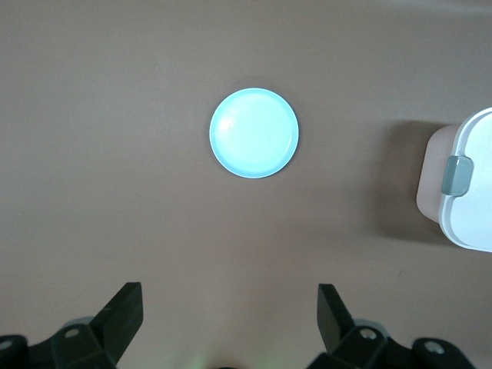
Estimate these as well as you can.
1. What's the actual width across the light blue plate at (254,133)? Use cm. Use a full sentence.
The real-world width of the light blue plate at (254,133) is close to 18.7 cm.
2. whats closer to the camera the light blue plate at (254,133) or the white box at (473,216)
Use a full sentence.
In the depth comparison of the light blue plate at (254,133) and the white box at (473,216), the closer one is the white box.
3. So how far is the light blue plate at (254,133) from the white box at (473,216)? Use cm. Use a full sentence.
In the real scene, the light blue plate at (254,133) and the white box at (473,216) are separated by 42.1 cm, point to point.
